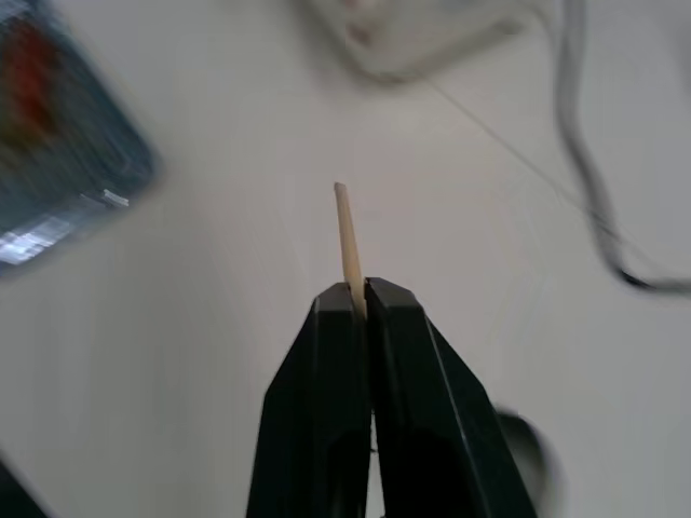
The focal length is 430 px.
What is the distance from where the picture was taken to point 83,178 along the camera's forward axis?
0.326 m

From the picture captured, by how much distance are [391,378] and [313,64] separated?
1.243ft

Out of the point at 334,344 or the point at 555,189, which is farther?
the point at 555,189

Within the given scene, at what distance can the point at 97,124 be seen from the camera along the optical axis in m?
0.341

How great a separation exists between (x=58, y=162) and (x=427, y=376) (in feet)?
1.193

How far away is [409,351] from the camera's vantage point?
6.7cm

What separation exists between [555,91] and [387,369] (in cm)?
40.9

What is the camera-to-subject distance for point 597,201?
1.148 feet

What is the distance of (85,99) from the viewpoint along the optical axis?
0.347m

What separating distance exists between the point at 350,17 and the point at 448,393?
0.352m

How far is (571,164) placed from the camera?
362 millimetres

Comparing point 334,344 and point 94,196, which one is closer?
point 334,344

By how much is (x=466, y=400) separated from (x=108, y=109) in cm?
37.9

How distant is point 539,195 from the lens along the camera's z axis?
34.9 cm

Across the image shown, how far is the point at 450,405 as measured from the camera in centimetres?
6.0

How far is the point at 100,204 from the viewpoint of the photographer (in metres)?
0.320

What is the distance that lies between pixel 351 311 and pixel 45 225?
32.6cm

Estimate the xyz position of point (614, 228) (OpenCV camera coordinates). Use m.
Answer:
(0.224, -0.024, 0.341)

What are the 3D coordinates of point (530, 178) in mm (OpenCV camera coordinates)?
(161, -66, 355)

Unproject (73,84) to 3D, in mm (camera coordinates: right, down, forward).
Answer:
(-220, -144, 351)
